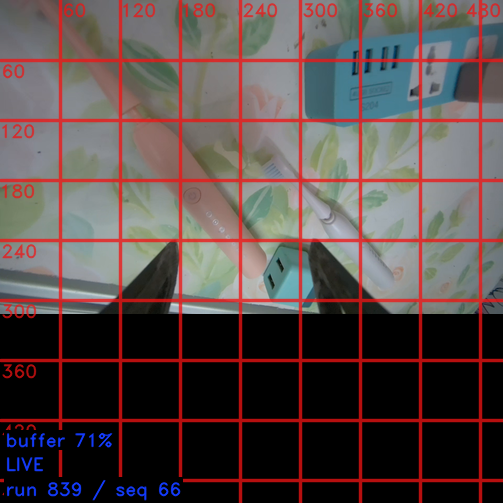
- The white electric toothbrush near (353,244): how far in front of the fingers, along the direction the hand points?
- 5.0 centimeters
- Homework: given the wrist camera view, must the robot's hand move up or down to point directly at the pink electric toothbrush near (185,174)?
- up
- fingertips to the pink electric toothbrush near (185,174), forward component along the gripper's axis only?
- 2.8 centimeters
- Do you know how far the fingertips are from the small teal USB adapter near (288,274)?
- 8.6 centimeters
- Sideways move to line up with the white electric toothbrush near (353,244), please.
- right 10.3 centimeters
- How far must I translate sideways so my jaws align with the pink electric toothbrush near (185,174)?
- left 3.7 centimeters
